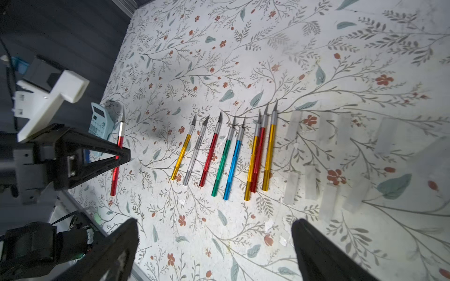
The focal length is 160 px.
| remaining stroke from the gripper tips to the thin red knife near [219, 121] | 21.7 centimeters |
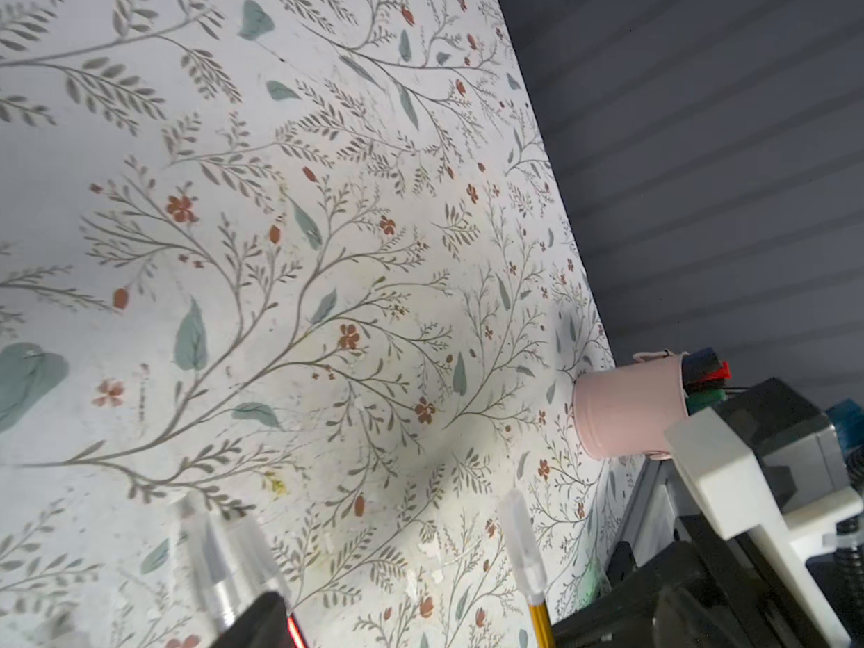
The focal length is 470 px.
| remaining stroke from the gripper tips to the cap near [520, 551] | 6.3 centimeters |
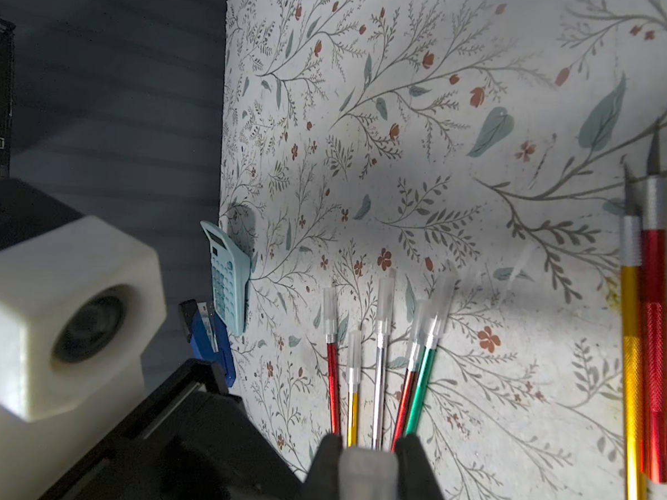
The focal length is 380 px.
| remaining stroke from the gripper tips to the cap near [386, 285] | 18.6 centimeters |
